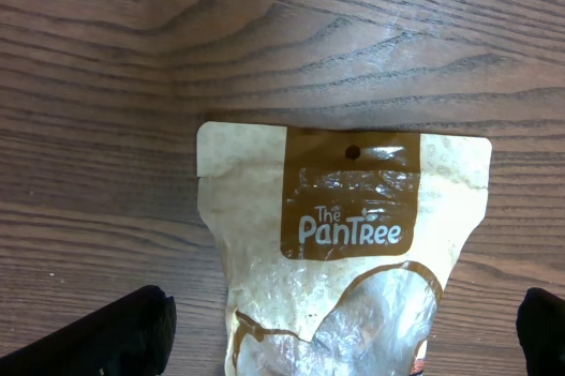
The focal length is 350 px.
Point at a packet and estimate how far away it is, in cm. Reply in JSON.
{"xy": [341, 211], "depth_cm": 17.3}
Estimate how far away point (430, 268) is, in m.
0.199
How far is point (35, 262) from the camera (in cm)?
19.6
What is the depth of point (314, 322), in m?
0.187
